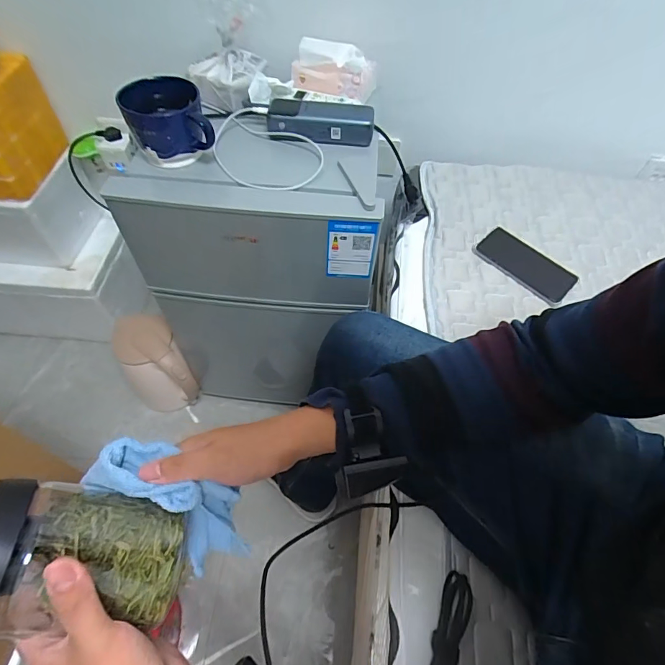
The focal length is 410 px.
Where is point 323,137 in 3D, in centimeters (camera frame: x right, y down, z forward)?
(-1.4, -29.5, 62.0)

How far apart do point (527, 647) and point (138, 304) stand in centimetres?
106.1

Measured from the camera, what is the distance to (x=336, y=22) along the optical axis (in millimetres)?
792

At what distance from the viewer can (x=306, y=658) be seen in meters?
0.792

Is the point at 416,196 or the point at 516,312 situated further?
the point at 416,196

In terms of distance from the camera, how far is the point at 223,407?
3.476 ft

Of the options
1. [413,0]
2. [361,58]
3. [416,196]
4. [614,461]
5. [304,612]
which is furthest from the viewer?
[304,612]

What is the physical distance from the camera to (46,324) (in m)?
1.116

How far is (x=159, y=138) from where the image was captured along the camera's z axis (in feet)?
1.799

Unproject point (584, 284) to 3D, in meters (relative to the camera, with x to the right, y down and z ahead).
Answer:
(0.422, -0.080, 0.685)

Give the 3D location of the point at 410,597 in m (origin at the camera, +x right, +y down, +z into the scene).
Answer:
(0.085, 0.288, 0.444)

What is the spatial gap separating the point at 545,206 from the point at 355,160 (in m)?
0.409

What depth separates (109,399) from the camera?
102.1 cm

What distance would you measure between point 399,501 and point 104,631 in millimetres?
325

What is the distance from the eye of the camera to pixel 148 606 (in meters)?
0.313

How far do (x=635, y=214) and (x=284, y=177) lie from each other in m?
0.663

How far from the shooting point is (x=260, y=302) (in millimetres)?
700

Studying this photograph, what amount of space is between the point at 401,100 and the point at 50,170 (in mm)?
776

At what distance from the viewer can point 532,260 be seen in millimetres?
695

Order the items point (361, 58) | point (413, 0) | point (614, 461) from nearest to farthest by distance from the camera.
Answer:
1. point (614, 461)
2. point (413, 0)
3. point (361, 58)

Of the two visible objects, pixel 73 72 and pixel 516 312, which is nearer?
pixel 516 312

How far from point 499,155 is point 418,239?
1.261 feet
